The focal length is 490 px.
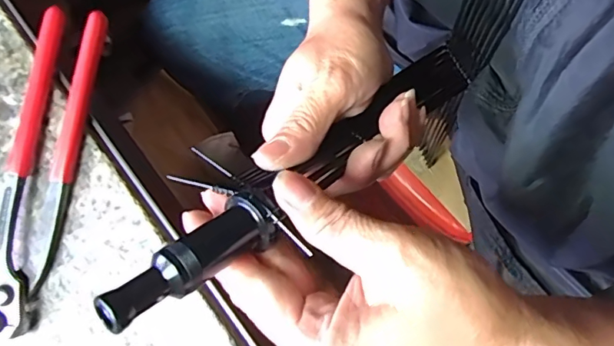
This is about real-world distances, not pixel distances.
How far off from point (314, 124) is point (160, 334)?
6.50 inches

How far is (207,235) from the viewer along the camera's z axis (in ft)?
0.587

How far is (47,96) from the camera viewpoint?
320 mm

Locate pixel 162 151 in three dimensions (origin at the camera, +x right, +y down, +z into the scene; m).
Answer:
(-0.293, -0.046, 1.022)

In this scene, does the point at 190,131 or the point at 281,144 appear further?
the point at 190,131

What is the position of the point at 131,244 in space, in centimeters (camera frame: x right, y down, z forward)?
(-10.4, 4.2, 30.4)

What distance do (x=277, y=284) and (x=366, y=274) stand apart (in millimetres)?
33

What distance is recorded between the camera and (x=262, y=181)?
0.204m

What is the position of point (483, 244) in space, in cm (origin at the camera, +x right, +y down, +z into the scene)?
(14.4, 5.8, 39.0)

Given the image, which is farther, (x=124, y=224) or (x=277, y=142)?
(x=124, y=224)

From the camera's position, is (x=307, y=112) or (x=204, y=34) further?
(x=204, y=34)

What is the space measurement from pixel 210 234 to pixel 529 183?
0.517ft

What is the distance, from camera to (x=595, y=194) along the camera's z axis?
240 millimetres

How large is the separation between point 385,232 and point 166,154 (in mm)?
905

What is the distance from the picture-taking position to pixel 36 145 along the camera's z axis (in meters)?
0.317

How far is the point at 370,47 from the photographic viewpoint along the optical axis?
9.31 inches

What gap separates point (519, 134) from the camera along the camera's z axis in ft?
0.738

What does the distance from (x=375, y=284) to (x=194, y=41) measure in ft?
1.191

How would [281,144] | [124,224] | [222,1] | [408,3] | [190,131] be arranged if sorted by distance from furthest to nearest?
[190,131] > [222,1] > [408,3] > [124,224] > [281,144]

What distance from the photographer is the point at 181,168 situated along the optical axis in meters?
1.002

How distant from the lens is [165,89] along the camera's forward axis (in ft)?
3.519

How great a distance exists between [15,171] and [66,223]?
0.142 ft

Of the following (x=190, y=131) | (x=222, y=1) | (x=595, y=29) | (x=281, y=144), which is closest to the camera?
(x=595, y=29)
